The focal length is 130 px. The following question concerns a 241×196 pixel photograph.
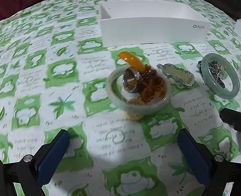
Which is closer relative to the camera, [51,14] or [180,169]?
[180,169]

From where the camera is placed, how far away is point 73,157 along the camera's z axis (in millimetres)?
102

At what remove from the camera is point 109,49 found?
18.1cm

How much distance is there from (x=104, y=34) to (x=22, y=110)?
0.143 meters

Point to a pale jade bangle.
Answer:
(114, 95)

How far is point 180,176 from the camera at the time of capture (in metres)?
0.088

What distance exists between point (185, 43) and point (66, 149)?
22.6 centimetres

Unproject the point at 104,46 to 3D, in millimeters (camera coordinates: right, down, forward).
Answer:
(-23, -75, 180)

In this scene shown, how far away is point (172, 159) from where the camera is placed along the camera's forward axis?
0.323 feet

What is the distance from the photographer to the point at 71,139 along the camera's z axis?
0.366 feet

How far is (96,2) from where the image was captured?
1.028 feet

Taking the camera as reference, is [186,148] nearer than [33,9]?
Yes

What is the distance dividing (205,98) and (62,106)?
16.0 centimetres

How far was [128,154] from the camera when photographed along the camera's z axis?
104 millimetres

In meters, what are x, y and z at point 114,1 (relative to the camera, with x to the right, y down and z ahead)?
(-0.013, -0.177, 0.198)

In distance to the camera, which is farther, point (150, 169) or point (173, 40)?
point (173, 40)

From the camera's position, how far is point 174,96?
0.445 feet

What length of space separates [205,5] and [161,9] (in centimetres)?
36.8
